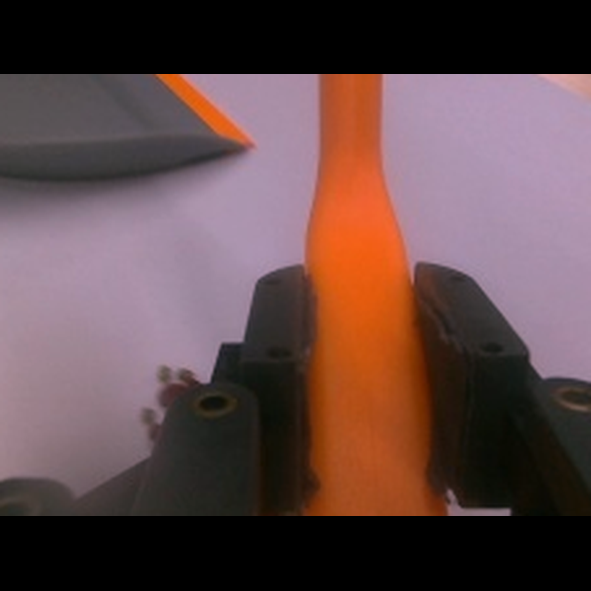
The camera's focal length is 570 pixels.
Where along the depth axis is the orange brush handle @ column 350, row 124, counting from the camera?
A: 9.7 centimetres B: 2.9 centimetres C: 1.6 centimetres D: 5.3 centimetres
A: 9.7 centimetres
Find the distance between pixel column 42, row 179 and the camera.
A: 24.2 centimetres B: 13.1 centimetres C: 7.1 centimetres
A: 24.2 centimetres
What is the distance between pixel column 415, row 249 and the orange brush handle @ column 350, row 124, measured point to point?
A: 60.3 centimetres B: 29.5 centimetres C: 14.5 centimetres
C: 14.5 centimetres
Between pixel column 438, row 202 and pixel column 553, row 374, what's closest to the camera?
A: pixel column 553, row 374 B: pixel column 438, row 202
A: pixel column 553, row 374
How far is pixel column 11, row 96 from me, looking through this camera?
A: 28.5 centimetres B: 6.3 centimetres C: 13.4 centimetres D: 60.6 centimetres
A: 28.5 centimetres
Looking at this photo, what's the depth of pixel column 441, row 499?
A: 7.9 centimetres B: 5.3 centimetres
A: 7.9 centimetres
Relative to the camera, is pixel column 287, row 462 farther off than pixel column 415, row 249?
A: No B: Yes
A: No
